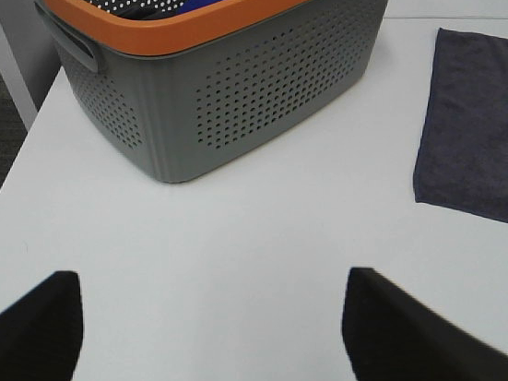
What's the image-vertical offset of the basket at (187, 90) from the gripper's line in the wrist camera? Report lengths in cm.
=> 0.8 up
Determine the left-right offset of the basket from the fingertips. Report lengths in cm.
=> 1.6 to the left
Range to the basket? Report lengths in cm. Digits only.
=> 38.6
